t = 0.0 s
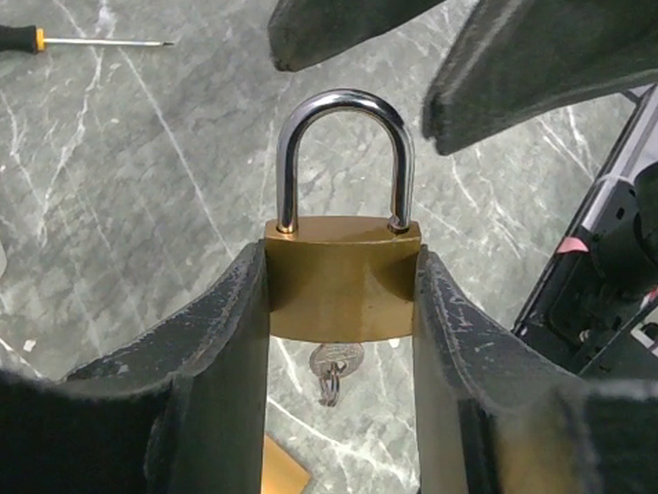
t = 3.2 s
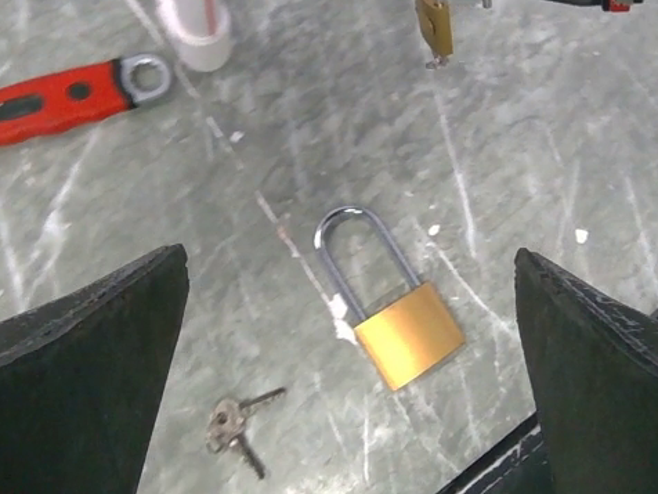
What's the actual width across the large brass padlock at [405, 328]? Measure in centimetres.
4.7
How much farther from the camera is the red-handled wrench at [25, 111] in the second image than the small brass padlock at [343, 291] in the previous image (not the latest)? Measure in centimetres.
21.1
